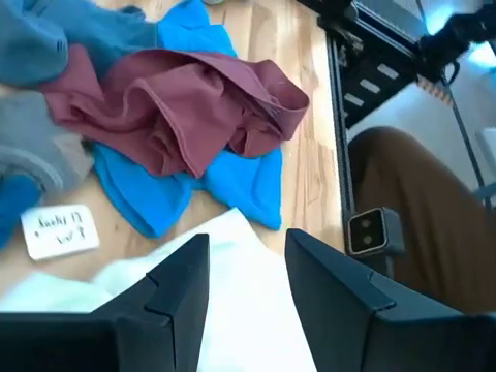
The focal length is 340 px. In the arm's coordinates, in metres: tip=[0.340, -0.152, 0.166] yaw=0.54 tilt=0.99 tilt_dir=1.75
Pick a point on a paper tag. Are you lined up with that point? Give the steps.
Paper tag: at (59, 226)
Going straight down, the gripper lands at: (114, 325)
Gap right in the image ≈ -0.052 m
Gap up in the image ≈ 0.066 m
Image right, in the arm's axes = (cos(yaw), sin(yaw)) = (cos(0.54), sin(0.54)) = (0.858, 0.514)
Image up, in the arm's axes = (-sin(yaw), cos(yaw)) = (-0.514, 0.858)
Move = gap right · image right + gap up · image up = -0.052 · (0.858, 0.514) + 0.066 · (-0.514, 0.858) = (-0.079, 0.030) m
New position = tip + move = (0.340, -0.152) + (-0.079, 0.030) = (0.261, -0.122) m
Distance to move = √((-0.079)² + 0.030²) = 0.085 m
Lined up (within 0.02 m)? 0.085 ≥ 0.02, so no
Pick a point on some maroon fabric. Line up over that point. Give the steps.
Maroon fabric: at (178, 103)
Going straight down, the gripper lands at: (114, 325)
Gap right in the image ≈ 0.008 m
Gap up in the image ≈ 0.159 m
Image right, in the arm's axes = (cos(yaw), sin(yaw)) = (cos(0.54), sin(0.54)) = (0.858, 0.514)
Image up, in the arm's axes = (-sin(yaw), cos(yaw)) = (-0.514, 0.858)
Move = gap right · image right + gap up · image up = 0.008 · (0.858, 0.514) + 0.159 · (-0.514, 0.858) = (-0.075, 0.141) m
New position = tip + move = (0.340, -0.152) + (-0.075, 0.141) = (0.265, -0.011) m
Distance to move = √((-0.075)² + 0.141²) = 0.160 m
Lined up before moving (within 0.02 m)? 0.160 ≥ 0.02, so no
